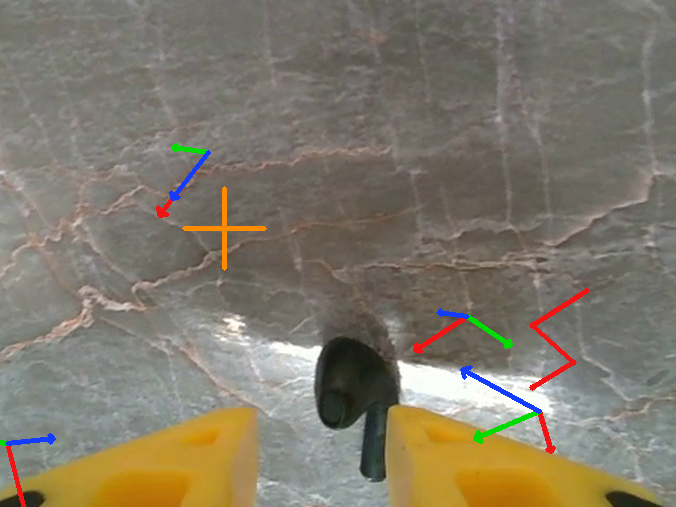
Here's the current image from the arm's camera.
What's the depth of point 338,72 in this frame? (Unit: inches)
3.6 inches

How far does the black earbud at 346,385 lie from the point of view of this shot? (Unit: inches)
3.9 inches

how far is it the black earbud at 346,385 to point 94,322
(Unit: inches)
2.2 inches

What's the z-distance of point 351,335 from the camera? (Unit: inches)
4.3 inches

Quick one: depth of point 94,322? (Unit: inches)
4.6 inches

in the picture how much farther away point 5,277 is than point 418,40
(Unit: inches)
1.2 inches

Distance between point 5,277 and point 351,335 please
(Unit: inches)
2.9 inches

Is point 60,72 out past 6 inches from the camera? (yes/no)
No

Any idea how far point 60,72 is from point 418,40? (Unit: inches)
2.5 inches

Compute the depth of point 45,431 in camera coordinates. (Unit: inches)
5.1 inches

